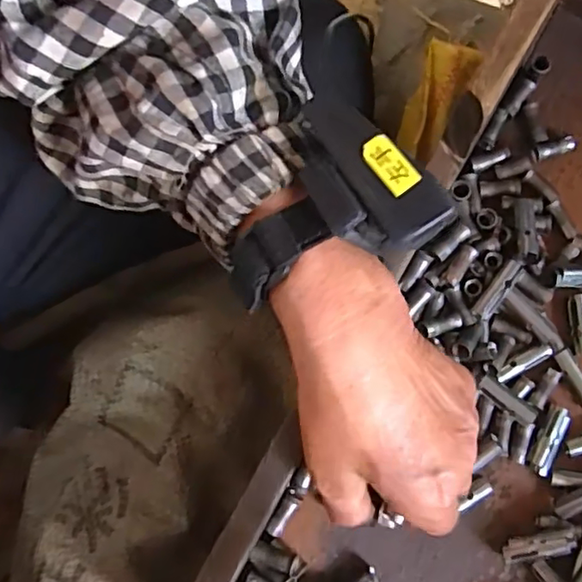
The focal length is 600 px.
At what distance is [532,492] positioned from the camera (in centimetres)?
32.9

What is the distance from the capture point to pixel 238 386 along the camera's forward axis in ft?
1.181

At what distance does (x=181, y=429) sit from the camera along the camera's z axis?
35.5 centimetres

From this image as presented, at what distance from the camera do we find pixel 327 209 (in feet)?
0.786

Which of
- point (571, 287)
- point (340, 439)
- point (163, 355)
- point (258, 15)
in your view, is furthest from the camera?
point (163, 355)

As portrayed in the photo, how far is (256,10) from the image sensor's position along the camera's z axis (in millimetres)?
288

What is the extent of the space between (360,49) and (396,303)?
0.185m

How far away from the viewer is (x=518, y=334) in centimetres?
33.5

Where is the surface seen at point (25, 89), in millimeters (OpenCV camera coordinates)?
(-103, -80, 270)

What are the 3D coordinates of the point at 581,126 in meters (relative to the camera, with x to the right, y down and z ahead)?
(0.184, -0.103, 0.357)

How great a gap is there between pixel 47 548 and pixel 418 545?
204mm

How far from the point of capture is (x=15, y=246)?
38.8 cm

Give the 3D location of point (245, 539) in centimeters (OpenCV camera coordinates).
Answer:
(-1.9, 12.1, 29.6)

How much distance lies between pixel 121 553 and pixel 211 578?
80mm

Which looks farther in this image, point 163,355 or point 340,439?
point 163,355

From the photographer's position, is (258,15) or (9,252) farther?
(9,252)

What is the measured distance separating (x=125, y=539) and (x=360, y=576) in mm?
133

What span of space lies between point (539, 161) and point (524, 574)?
247 mm

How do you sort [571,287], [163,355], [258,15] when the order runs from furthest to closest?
[163,355] > [571,287] > [258,15]

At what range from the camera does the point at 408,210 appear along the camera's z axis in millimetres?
232

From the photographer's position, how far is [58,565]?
1.142ft

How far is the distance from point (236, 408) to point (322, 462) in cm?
10.9

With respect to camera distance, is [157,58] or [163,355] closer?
[157,58]
